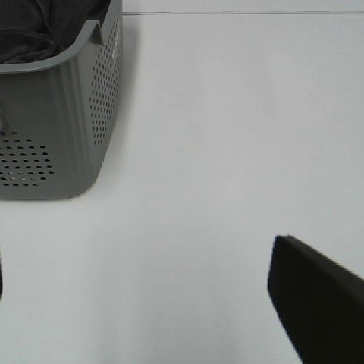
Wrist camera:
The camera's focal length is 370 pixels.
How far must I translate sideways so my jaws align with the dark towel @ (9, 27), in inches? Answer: About 6.1 in to the left.
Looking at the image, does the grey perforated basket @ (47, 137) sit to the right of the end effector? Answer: no
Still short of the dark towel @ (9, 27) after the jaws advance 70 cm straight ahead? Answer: no
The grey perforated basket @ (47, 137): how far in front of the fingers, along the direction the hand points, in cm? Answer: That'd be 22.2 cm.
